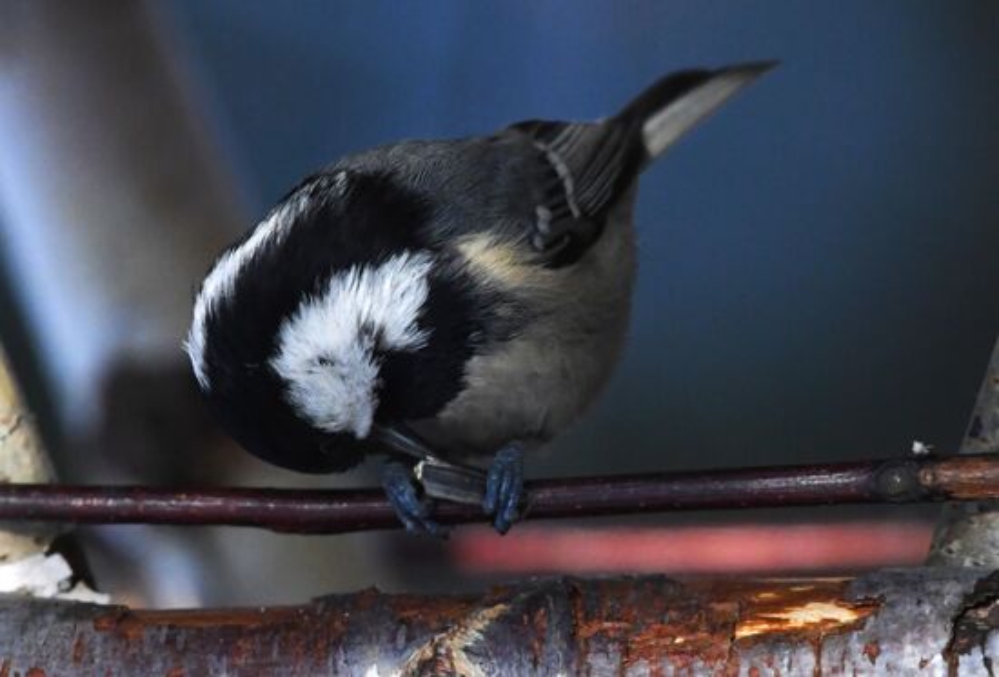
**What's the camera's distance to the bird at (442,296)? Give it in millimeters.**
261 mm

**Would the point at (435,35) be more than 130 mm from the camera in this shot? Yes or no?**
yes

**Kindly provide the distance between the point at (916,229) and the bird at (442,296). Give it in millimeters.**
105 mm

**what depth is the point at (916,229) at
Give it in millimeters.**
326 mm

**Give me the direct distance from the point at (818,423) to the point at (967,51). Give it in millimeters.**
75 mm

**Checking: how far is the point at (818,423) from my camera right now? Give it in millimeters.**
346 mm

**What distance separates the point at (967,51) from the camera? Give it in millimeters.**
314 mm

